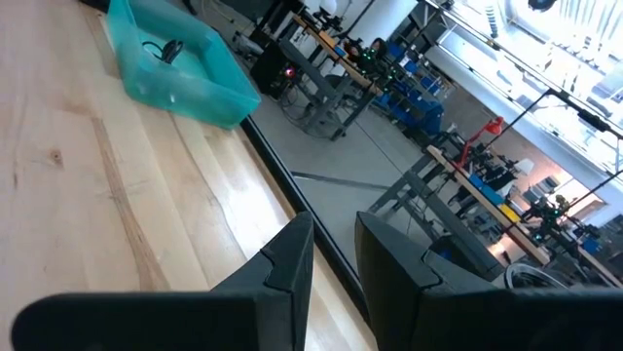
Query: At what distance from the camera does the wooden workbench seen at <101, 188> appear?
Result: 27.5cm
